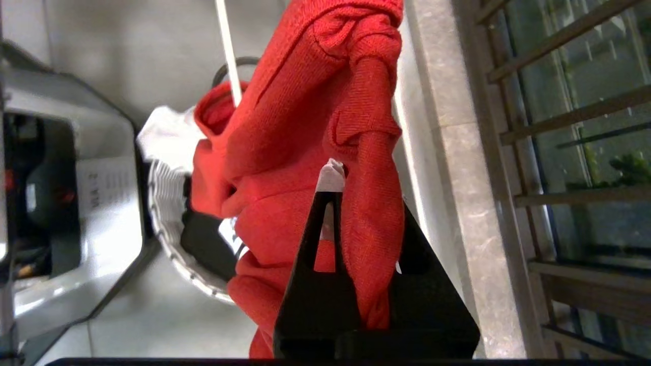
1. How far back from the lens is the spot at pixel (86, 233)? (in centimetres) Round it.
About 57 cm.
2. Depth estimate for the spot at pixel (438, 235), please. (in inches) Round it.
About 33 in.
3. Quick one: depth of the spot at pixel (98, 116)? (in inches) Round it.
About 24 in.
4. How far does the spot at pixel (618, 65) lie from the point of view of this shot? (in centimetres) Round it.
About 49 cm.
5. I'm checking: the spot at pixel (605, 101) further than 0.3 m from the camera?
Yes.
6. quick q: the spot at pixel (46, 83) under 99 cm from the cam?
Yes.
